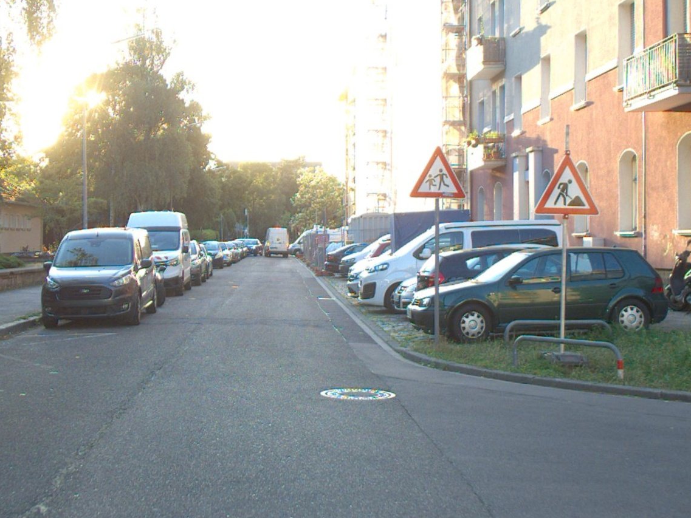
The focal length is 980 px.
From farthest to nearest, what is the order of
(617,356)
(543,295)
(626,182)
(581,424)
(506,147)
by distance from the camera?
(506,147), (626,182), (543,295), (617,356), (581,424)

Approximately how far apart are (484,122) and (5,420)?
35.9 meters

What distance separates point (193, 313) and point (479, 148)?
70.4 feet

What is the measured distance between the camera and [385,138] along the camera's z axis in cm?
6517

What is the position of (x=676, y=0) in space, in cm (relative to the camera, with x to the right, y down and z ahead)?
(724, -541, 2171)

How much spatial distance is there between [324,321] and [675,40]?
28.7 feet

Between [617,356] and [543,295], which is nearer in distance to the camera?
[617,356]

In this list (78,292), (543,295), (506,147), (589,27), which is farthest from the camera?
(506,147)

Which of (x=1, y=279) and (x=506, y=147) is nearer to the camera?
(x=1, y=279)

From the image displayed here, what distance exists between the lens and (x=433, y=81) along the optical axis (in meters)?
45.7

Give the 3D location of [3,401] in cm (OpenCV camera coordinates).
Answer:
(-340, 135, 964)

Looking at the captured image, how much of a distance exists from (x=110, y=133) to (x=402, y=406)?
54021mm

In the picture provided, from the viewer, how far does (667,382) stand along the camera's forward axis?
1110cm

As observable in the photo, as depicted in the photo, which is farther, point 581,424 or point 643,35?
point 643,35

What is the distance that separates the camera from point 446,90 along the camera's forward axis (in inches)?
1704

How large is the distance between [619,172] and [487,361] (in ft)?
46.0

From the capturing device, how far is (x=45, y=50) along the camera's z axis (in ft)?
58.0

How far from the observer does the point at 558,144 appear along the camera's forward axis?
1213 inches

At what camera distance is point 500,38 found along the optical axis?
38488mm

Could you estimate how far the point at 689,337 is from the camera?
46.9 ft

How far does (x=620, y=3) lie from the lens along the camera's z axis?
25226 mm

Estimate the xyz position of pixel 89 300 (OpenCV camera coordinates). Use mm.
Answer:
(-4584, 708, 17403)

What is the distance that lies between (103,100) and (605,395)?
54.9 m
